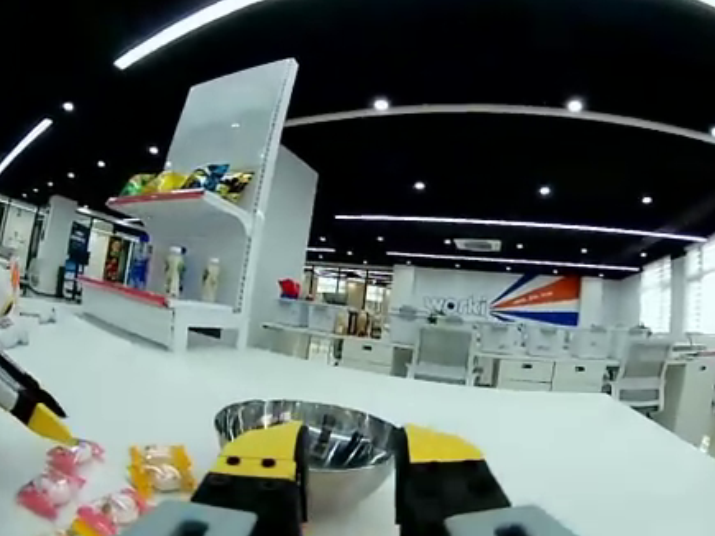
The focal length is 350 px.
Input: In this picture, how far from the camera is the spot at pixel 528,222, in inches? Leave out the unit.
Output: 187.3
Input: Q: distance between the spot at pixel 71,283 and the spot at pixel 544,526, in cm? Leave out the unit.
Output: 791.6
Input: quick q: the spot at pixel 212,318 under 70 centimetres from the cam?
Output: No
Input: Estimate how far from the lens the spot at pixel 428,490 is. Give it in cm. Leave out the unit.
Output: 6.8
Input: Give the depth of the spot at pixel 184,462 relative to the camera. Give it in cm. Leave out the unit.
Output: 31.8
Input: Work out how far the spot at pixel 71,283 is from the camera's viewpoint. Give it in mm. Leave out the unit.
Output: 5326
